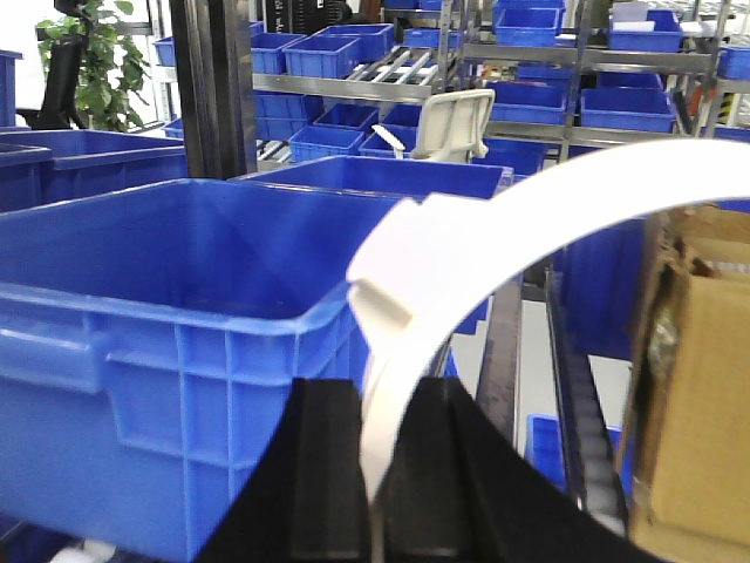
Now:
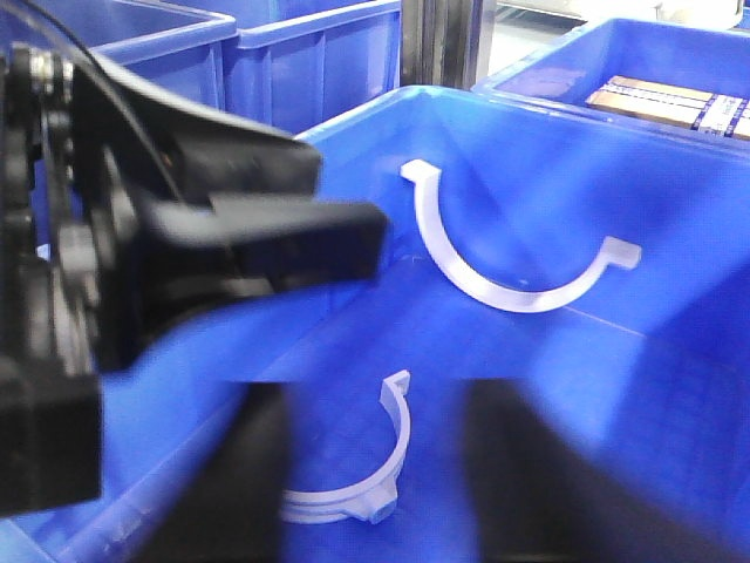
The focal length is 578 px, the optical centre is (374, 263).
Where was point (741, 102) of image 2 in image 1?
hidden
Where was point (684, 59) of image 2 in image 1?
[392, 179]
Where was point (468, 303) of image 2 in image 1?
hidden
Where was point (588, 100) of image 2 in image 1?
hidden
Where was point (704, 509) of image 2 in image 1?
hidden
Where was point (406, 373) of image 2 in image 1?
hidden
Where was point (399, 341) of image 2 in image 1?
hidden
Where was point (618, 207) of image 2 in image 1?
[323, 237]
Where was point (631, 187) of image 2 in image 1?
[327, 223]
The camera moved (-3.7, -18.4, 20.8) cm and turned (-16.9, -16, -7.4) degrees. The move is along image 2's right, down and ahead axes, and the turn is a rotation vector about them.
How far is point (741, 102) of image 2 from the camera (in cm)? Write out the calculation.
Match in image 1: hidden, so can't triangulate
Estimated depth ≈ 72.6 cm
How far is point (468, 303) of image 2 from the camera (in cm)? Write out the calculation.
Match in image 1: hidden, so can't triangulate
Estimated depth ≈ 50.1 cm
